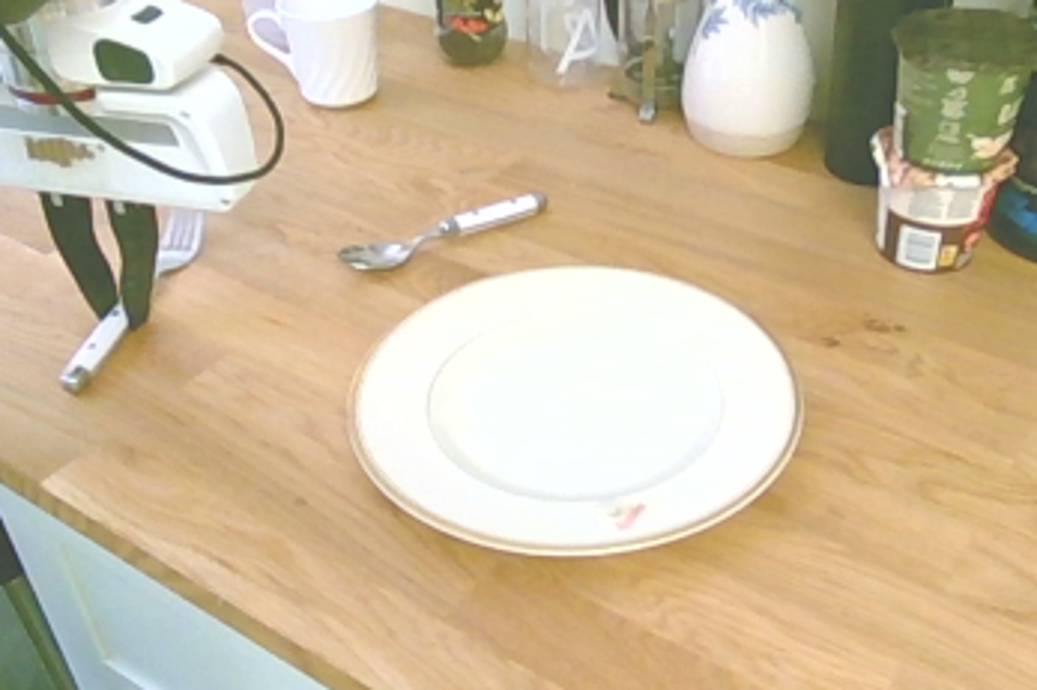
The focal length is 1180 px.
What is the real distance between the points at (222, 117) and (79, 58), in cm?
7.7
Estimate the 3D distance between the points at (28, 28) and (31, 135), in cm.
8.4
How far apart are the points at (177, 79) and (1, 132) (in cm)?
13.3
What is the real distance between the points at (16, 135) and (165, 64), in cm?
12.6
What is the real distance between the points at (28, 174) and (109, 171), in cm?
5.4
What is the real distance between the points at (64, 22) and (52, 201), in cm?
13.5
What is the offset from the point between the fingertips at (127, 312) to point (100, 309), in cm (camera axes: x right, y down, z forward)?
-1.2, -0.1, -1.2
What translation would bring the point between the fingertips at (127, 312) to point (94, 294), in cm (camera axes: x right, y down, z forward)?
-1.4, -1.0, -1.8
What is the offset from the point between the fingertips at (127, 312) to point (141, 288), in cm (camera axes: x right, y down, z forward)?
2.0, -1.3, -2.7
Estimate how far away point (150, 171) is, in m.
0.669
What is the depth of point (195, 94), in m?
0.637
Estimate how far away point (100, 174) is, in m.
0.678
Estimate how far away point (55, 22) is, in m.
0.607
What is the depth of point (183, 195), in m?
0.674
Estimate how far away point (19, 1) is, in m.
0.528
